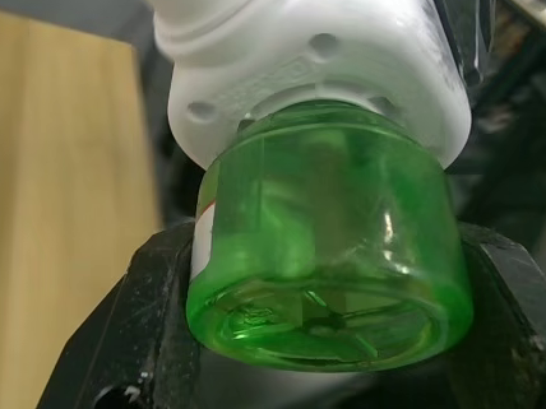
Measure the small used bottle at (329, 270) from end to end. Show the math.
Actual size ~ 4.3 cm
Edge pixels: (329, 102), (329, 370)
Size in the image = 370 - 102 = 268 px
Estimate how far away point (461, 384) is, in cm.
7.6
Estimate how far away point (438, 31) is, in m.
0.083
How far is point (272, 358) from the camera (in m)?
0.081
